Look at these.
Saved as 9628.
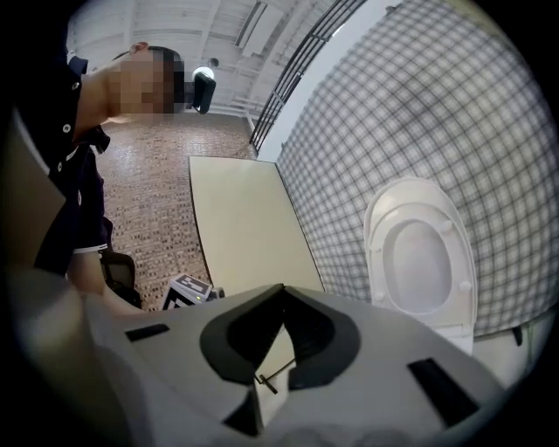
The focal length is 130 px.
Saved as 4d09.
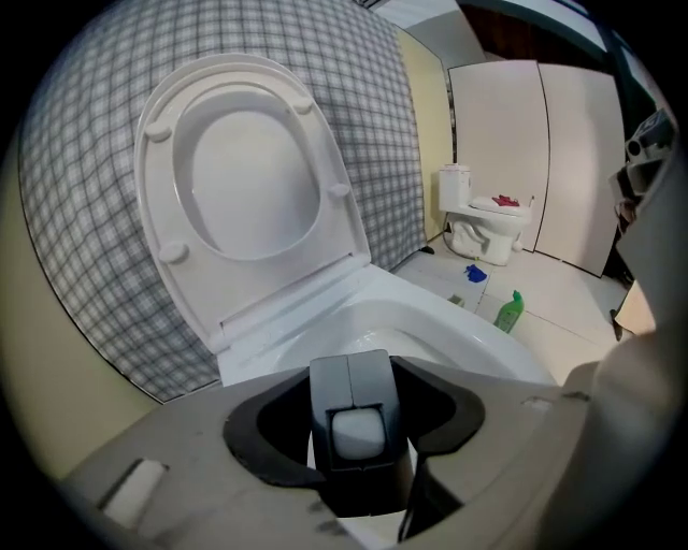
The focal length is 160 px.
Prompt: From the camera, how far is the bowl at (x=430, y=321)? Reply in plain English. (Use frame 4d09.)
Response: That's 23.9 cm.

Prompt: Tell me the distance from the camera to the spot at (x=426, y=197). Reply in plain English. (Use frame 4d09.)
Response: 106.5 cm from the camera.

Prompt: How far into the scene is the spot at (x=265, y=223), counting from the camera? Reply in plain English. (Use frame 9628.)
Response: The depth is 107.9 cm.

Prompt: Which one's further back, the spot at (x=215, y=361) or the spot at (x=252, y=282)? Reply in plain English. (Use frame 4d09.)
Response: That's the spot at (x=215, y=361).

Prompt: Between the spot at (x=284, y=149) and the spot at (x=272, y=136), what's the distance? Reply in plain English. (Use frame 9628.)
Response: The distance is about 150.7 cm.

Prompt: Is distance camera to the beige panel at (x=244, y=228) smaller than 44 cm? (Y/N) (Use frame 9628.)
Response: N

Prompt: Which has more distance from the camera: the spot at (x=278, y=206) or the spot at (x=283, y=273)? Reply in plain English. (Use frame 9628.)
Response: The spot at (x=278, y=206) is deeper.

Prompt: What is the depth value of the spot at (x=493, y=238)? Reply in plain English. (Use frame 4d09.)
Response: Estimated at 89.4 cm.

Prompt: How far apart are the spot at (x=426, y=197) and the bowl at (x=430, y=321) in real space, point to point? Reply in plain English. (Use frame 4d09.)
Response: Close to 115.9 cm.

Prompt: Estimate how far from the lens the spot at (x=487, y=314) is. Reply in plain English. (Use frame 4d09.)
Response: It's roughly 64.4 cm from the lens.

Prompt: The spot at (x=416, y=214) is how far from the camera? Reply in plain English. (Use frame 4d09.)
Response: Estimated at 101.6 cm.

